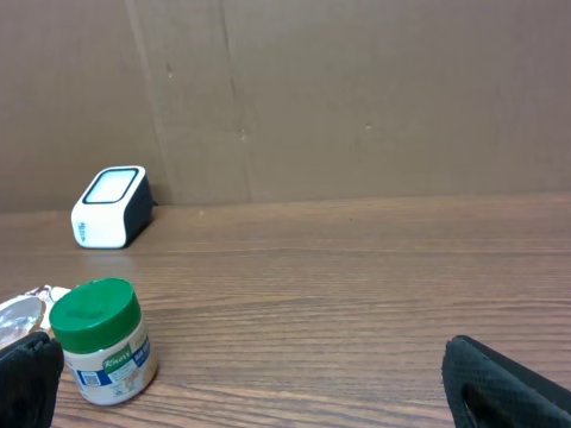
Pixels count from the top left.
The actual distance between the point at 10,382 and the point at 412,89 is close to 57 cm.
From the lens, the point at 10,382 is about 7 cm away.
The range from the camera to the point at 312,302 is 40 cm.
Seen from the camera, the point at 10,232 lies further off than the point at 412,89 by about 11 cm.
Comparing the point at 17,96 and the point at 412,337, the more distant object is the point at 17,96.
The distance between the lens and the point at 245,100 is 59 cm.
